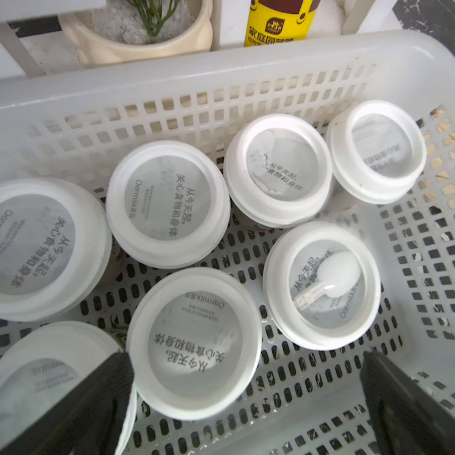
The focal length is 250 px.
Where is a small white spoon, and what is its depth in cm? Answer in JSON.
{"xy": [339, 270], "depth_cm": 15.5}
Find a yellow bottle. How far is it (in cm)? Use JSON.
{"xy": [281, 19], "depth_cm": 20.7}
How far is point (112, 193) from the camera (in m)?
0.135
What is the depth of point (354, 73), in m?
0.172
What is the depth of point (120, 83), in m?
0.130
